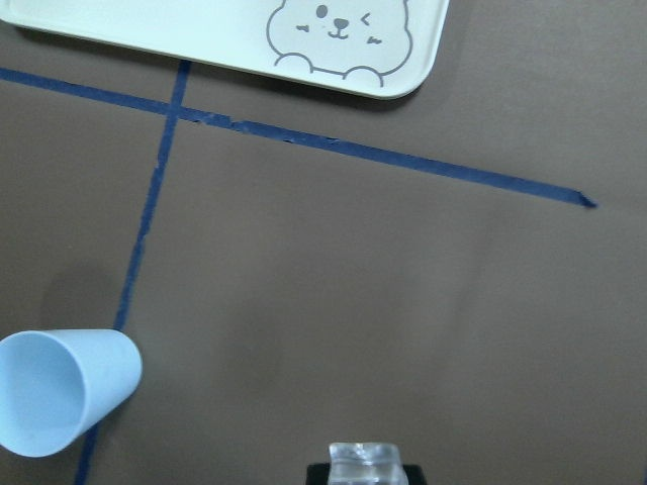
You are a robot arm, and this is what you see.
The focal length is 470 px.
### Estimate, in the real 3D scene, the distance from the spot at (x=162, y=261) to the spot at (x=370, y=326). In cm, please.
I'd say 17.0 cm.

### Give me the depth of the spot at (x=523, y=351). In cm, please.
Its depth is about 32.3 cm.

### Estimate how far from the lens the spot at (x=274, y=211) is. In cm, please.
Roughly 35.5 cm from the viewpoint.

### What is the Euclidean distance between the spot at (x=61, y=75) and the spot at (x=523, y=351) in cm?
About 42.2 cm apart.

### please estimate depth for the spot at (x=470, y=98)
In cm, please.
It's roughly 33.7 cm from the lens.

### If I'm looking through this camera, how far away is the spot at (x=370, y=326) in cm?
It's 34.0 cm away.

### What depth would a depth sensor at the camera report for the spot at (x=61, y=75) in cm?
38.8 cm.

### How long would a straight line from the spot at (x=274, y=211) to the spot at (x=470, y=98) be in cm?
Around 16.5 cm.

